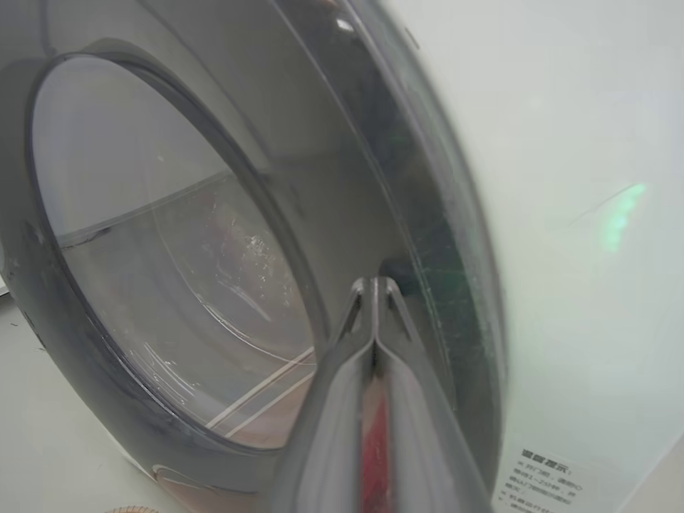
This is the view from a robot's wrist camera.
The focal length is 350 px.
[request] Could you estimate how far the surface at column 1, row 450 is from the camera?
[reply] 58.0cm.
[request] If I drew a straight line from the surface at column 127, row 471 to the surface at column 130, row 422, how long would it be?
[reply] 34.3cm.
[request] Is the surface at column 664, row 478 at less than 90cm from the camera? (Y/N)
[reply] Y.
